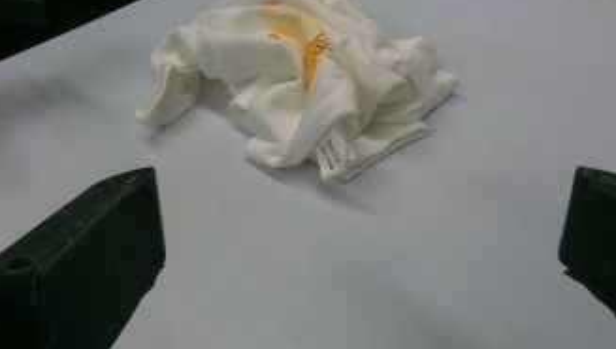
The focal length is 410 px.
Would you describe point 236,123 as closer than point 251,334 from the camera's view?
No

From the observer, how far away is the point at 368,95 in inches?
8.44

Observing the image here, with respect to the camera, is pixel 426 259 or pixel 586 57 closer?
pixel 426 259

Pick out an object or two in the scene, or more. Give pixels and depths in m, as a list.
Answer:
- garment (302,61): 0.234 m

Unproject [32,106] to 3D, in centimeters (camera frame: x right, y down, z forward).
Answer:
(-25.2, -6.3, 38.0)

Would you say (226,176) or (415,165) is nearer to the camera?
(415,165)

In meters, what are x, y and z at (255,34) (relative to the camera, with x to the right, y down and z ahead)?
(-0.033, -0.089, 0.257)

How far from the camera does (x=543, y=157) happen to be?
19.3 centimetres

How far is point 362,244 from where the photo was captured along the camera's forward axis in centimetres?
18.2

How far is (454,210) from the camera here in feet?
0.602

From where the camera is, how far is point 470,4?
0.334m

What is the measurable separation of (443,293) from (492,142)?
3.64 inches

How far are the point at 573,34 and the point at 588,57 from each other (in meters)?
0.032

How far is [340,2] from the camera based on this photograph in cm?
26.1

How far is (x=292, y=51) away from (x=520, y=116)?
0.134 m

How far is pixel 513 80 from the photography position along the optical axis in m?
0.243

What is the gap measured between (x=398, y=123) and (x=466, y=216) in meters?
0.070

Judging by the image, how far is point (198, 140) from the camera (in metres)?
0.272
